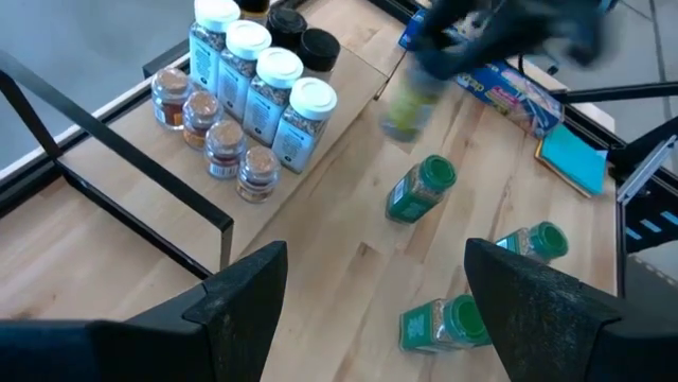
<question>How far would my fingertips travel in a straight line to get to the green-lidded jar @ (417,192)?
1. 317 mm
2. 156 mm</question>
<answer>1.</answer>
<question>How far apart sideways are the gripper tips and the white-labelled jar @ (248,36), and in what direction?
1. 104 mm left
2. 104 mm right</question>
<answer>1.</answer>
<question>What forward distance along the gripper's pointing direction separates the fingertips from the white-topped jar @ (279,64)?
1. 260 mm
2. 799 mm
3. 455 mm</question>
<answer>1.</answer>
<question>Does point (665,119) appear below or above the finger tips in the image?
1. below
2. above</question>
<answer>2.</answer>
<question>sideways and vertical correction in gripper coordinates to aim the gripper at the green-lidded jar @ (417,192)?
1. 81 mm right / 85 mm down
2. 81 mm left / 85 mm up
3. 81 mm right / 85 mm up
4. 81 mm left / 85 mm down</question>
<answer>1.</answer>
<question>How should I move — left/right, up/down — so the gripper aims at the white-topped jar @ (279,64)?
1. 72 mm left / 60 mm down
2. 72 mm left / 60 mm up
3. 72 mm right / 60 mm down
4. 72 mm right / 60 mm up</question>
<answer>2.</answer>
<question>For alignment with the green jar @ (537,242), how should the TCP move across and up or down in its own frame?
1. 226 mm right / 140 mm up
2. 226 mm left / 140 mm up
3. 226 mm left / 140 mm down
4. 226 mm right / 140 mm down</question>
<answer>4.</answer>
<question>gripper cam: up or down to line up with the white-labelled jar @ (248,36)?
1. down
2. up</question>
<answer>2.</answer>
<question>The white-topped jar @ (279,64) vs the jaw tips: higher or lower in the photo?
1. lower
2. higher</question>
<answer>2.</answer>
